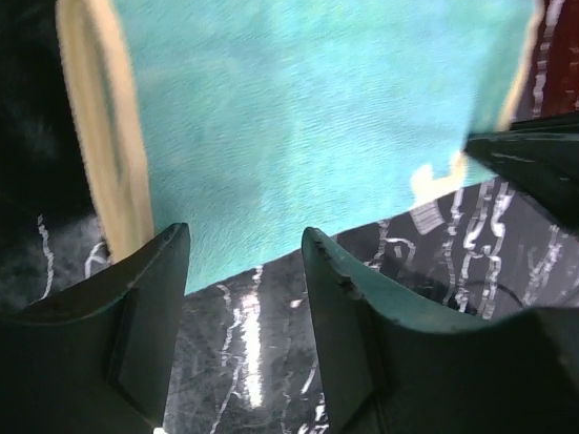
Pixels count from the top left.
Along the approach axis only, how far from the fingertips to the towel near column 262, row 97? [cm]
Approx. 4.8 cm.
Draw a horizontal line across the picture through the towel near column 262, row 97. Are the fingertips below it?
Yes.
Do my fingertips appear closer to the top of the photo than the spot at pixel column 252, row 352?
Yes.
